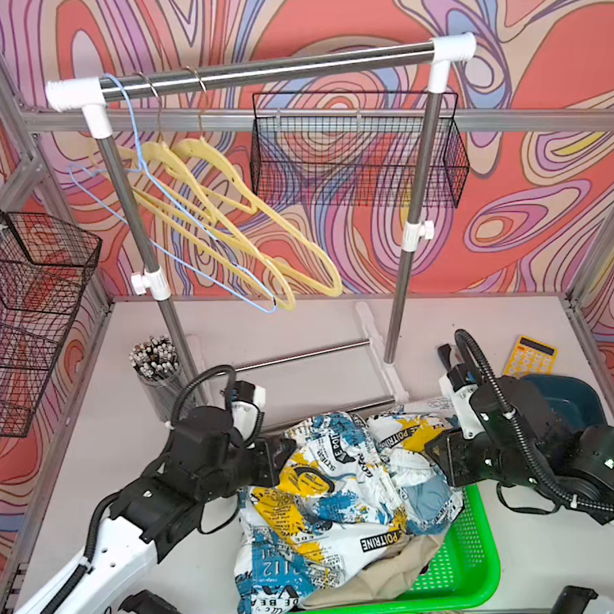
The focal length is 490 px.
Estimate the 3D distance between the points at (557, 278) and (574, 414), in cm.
39.6
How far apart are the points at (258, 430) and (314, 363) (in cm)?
44.5
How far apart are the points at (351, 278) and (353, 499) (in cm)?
62.5
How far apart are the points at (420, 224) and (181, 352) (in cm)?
44.2
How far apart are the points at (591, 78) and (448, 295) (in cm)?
54.6
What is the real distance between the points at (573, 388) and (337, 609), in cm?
62.5
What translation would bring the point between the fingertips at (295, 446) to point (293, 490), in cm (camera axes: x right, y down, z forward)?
-0.2, 5.8, -3.4
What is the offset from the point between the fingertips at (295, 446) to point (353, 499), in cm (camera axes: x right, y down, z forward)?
8.8, 7.8, -1.5
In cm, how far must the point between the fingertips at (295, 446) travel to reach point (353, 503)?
12.6
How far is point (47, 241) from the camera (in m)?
0.98
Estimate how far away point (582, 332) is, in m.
1.21
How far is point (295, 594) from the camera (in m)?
0.70
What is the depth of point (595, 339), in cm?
120.3
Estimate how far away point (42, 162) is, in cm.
95.4
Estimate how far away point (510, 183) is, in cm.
103.7
